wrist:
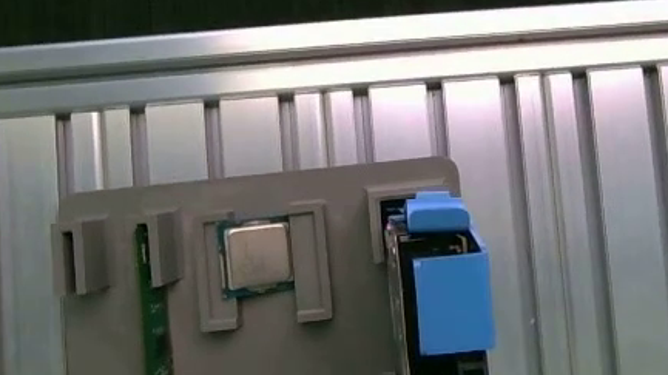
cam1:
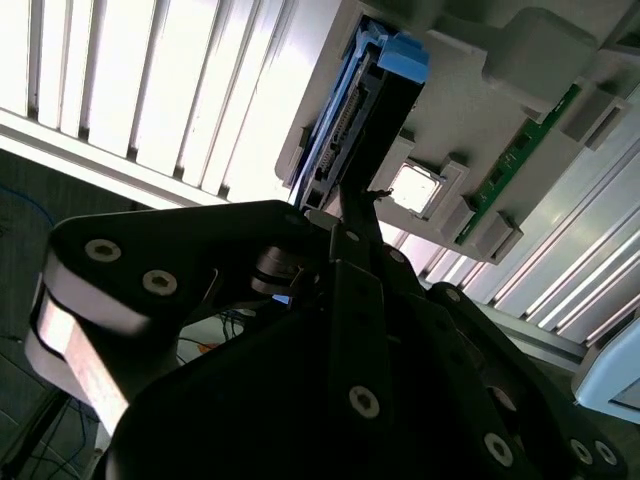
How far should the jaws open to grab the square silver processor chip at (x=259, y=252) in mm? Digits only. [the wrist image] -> 32
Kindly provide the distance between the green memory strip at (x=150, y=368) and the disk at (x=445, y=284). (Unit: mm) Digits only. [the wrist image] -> 188
